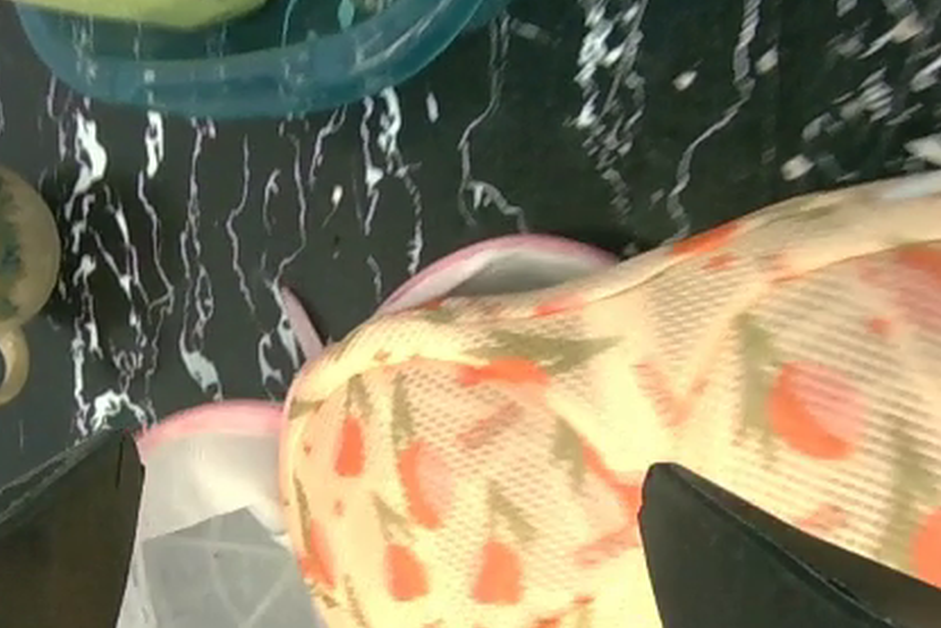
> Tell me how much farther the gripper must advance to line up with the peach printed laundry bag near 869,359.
It's 69 millimetres.
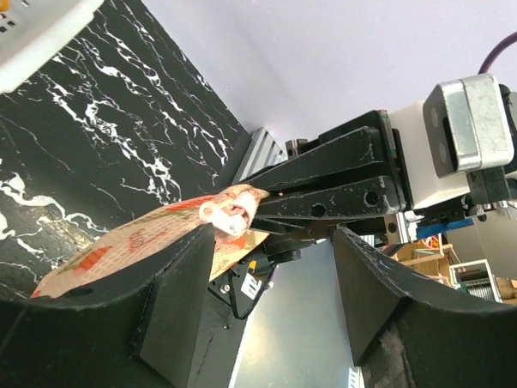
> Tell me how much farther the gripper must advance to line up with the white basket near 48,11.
It's 312 millimetres.
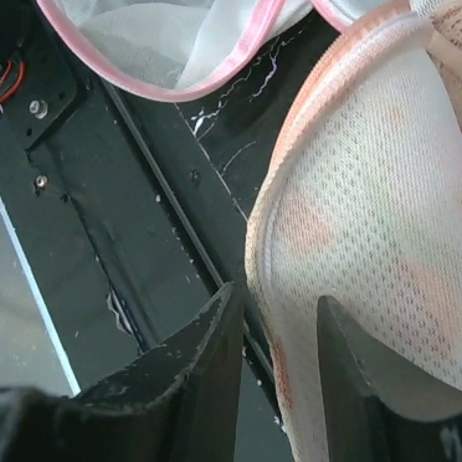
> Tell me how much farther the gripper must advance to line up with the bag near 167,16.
It's 191 millimetres.
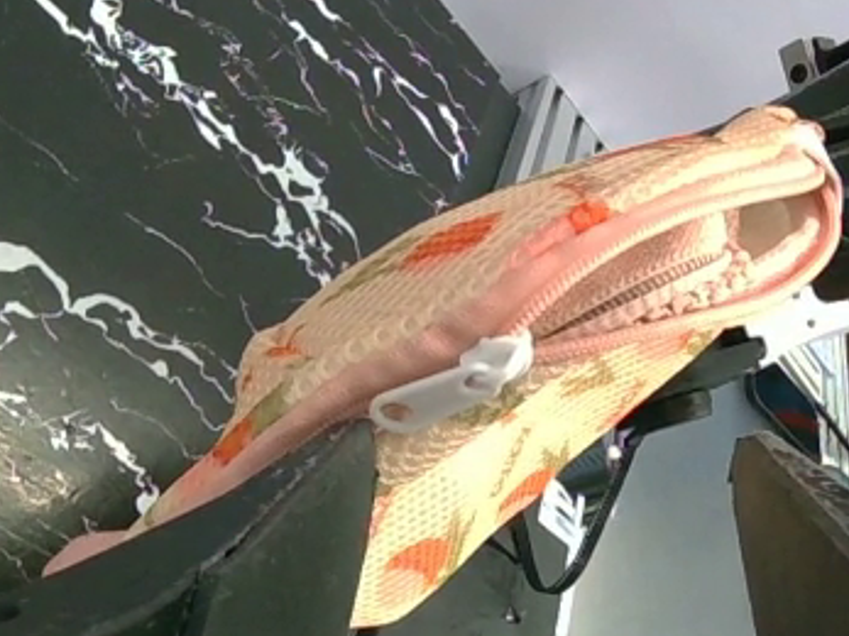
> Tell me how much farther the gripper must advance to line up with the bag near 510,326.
It's 12 millimetres.
